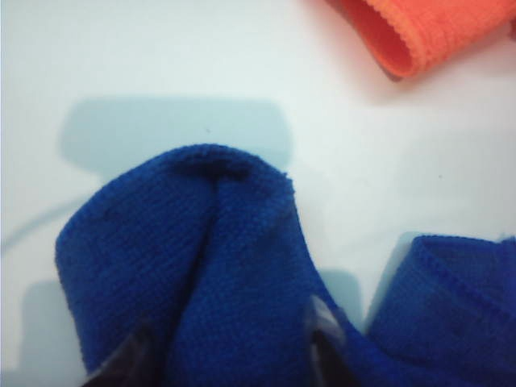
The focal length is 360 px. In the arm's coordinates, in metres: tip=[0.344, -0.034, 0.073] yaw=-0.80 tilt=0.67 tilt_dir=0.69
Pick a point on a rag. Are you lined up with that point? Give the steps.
Rag: at (202, 273)
Spot straight below the gripper: (229, 337)
Gap right in the image ~ -0.008 m
Gap up in the image ~ 0.016 m
Image right, in the arm's axes = (cos(yaw), sin(yaw)) = (cos(-0.80), sin(-0.80)) = (0.697, -0.717)
Image up, in the arm's axes = (-sin(yaw), cos(yaw)) = (0.717, 0.697)
Move = gap right * image right + gap up * image up = -0.008 * (0.697, -0.717) + 0.016 * (0.717, 0.697) = (0.006, 0.017) m
New position = tip + move = (0.344, -0.034) + (0.006, 0.017) = (0.350, -0.017) m
Length of the move = sqrt(0.006**2 + 0.017**2) = 0.018 m
Lined up (within 0.02 m)? 0.018 < 0.02, so yes
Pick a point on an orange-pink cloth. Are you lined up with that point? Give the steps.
Orange-pink cloth: at (419, 32)
Spot straight below the gripper: (229, 337)
Gap right in the image ~ 0.061 m
Gap up in the image ~ 0.098 m
Image right, in the arm's axes = (cos(yaw), sin(yaw)) = (cos(-0.80), sin(-0.80)) = (0.697, -0.717)
Image up, in the arm's axes = (-sin(yaw), cos(yaw)) = (0.717, 0.697)
Move = gap right * image right + gap up * image up = 0.061 * (0.697, -0.717) + 0.098 * (0.717, 0.697) = (0.113, 0.025) m
New position = tip + move = (0.344, -0.034) + (0.113, 0.025) = (0.457, -0.009) m
Length of the move = sqrt(0.113**2 + 0.025**2) = 0.116 m
Lined up (within 0.02 m)? 0.116 >= 0.02, so no
